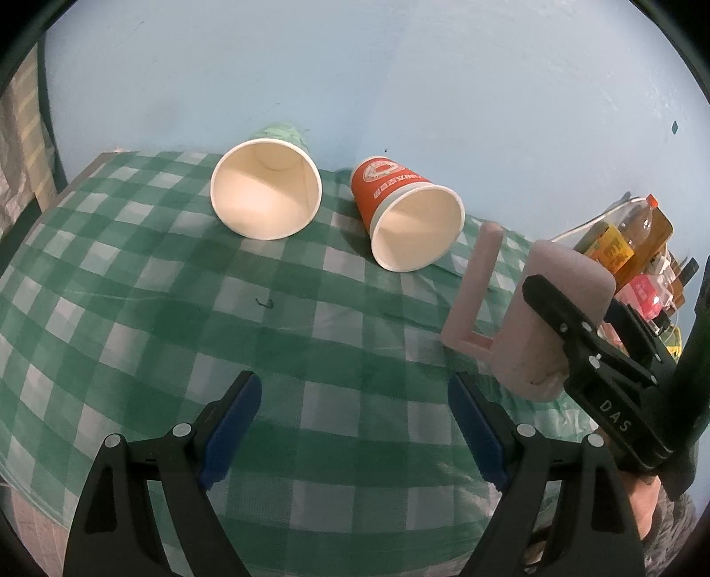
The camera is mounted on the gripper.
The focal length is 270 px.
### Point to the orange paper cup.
(411, 213)

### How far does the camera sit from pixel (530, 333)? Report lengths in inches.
5.5 inches.

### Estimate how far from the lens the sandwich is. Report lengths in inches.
Sandwich not found.

